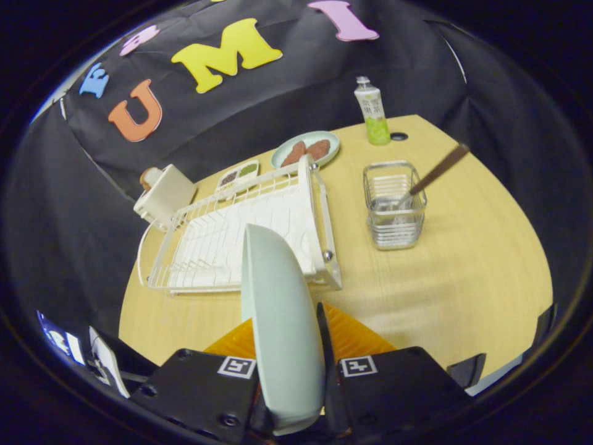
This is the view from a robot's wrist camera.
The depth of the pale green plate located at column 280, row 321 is 0.078 meters.
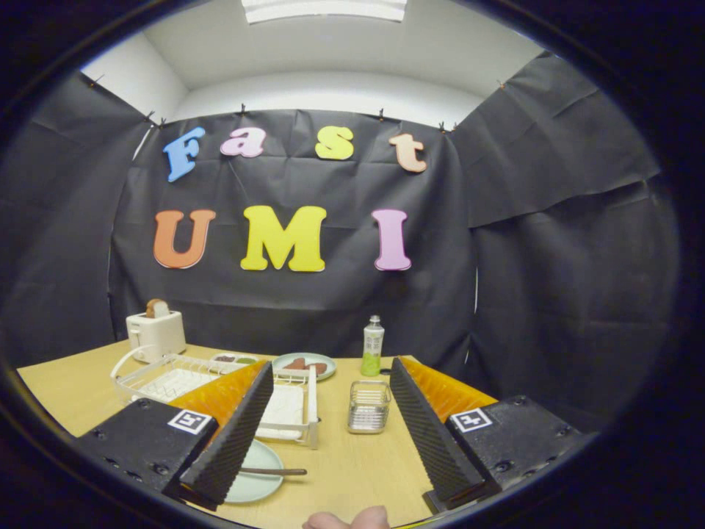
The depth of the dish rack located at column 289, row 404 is 0.405 meters.
